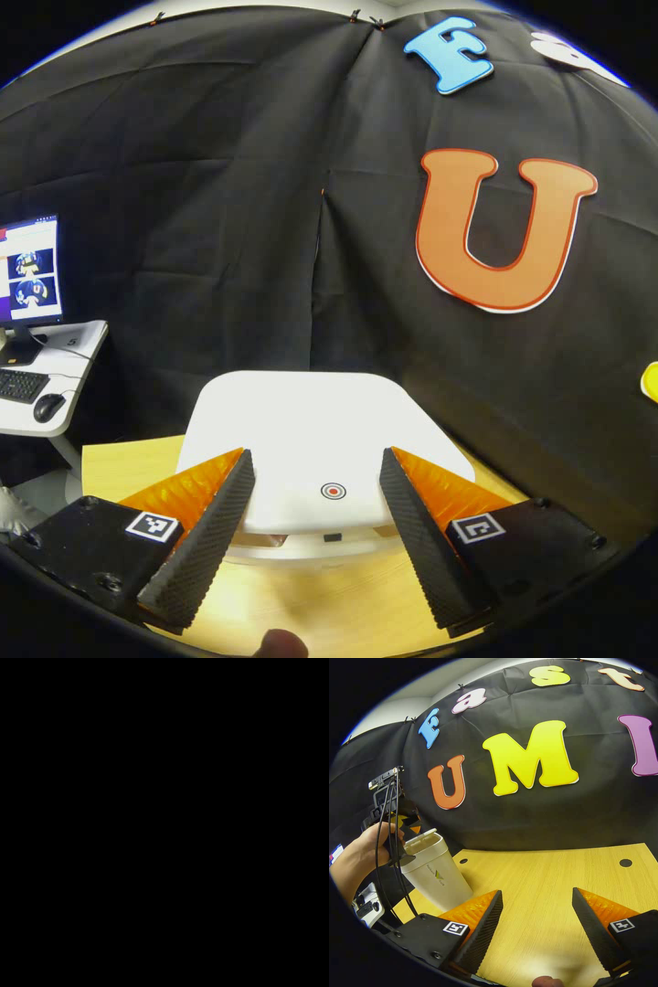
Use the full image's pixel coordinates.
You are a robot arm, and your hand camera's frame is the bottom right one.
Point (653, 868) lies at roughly 9.9 inches from the camera.
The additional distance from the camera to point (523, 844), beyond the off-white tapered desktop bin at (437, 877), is 10.8 inches.
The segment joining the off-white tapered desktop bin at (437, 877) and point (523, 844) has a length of 17.2 inches.
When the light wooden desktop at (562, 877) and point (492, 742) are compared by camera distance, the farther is point (492, 742).
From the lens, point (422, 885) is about 15.3 inches away.
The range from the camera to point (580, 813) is 18.8 inches.
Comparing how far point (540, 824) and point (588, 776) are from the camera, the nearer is point (588, 776).
